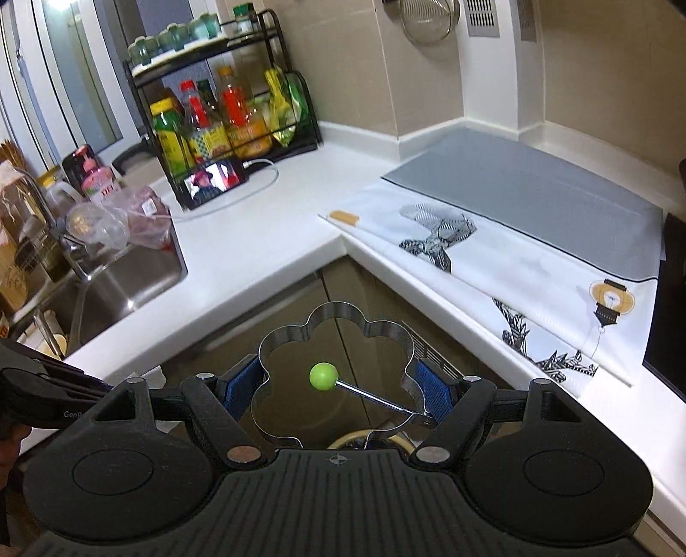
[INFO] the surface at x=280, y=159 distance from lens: 31.0 inches
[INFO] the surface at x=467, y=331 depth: 12.7 inches
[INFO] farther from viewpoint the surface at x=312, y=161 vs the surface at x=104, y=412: the surface at x=312, y=161
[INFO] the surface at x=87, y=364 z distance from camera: 15.1 inches
